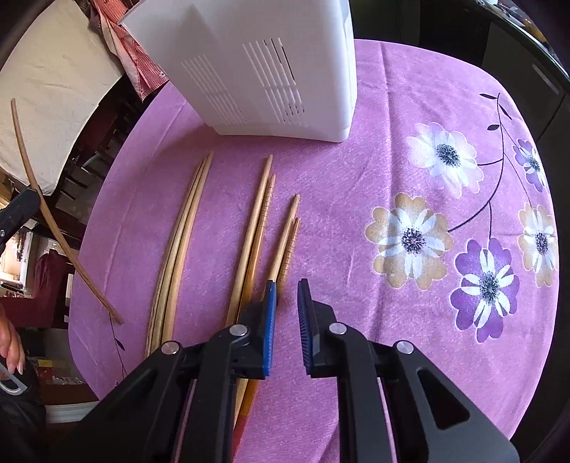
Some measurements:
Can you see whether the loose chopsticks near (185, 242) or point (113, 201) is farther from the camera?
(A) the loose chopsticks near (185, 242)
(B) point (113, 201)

(B)

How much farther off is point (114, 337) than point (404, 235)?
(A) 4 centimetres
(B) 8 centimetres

(A)

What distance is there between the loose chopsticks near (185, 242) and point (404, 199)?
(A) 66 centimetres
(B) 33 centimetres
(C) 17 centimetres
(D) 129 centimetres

(C)

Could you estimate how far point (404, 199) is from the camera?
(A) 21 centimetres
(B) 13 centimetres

(B)

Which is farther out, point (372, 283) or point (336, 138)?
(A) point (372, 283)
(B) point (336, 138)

(B)

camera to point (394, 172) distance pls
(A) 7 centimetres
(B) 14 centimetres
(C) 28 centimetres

(B)

